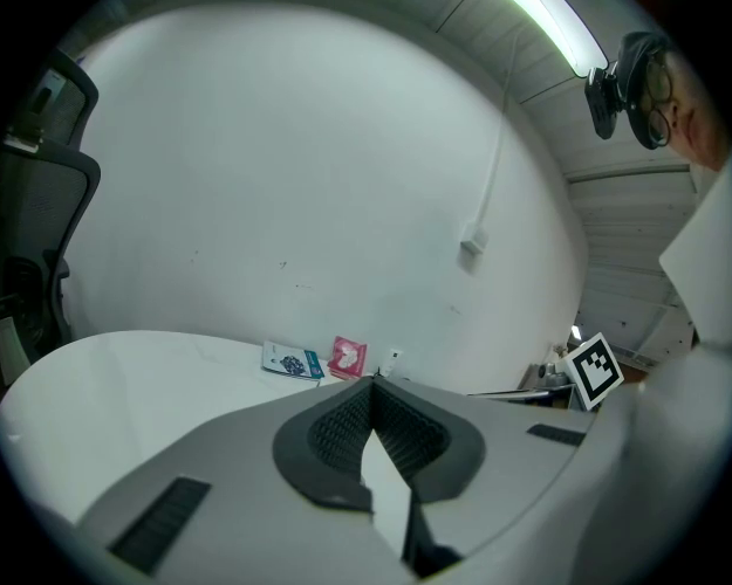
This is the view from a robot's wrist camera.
Depth estimate for the spot at (381, 365), please.
Around 53.0 centimetres.
What depth would a depth sensor at the camera report for the spot at (314, 158)?
Around 40.3 centimetres.
which one is more distant the spot at (501, 339) or the spot at (447, 291)
The spot at (501, 339).
